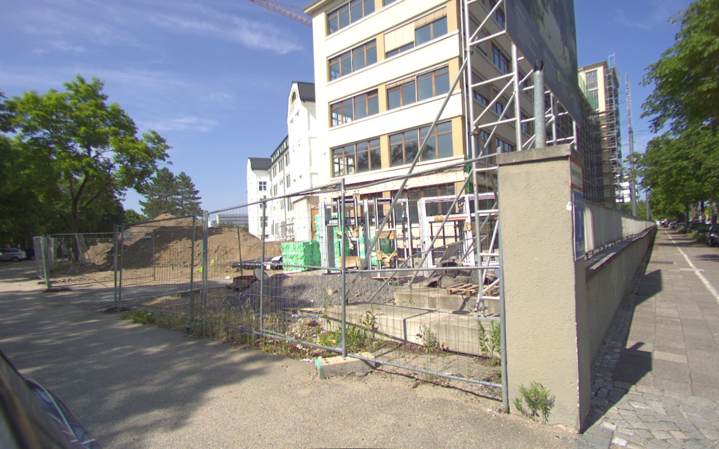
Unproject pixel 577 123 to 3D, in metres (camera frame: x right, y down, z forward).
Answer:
(4.36, -1.90, 7.30)

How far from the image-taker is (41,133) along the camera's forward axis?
2370cm

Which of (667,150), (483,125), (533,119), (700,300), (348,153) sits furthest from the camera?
(348,153)

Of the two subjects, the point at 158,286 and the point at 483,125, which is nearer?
the point at 483,125

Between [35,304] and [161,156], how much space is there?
16363 millimetres

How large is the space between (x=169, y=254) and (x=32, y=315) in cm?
1423

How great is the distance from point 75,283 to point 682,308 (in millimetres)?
20049

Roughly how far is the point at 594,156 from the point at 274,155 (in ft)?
197

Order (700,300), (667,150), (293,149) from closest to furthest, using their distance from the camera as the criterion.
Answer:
(700,300), (667,150), (293,149)

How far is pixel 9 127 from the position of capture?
2129 cm

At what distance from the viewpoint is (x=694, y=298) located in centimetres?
696

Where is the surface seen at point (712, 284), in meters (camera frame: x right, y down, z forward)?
(8.14, 1.36, 8.49)

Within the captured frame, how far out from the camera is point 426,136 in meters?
4.79

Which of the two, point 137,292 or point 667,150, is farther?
point 667,150

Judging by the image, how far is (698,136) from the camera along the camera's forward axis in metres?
18.7

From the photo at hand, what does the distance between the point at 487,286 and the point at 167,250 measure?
70.3 ft

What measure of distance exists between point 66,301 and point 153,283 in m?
3.65

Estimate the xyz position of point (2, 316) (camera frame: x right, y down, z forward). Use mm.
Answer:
(-8324, 2154, 8854)

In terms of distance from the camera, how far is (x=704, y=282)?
28.7 ft

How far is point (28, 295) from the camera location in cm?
1274

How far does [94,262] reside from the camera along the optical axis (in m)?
26.6

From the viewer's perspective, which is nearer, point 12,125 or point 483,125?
point 483,125

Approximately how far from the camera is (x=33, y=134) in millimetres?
23374
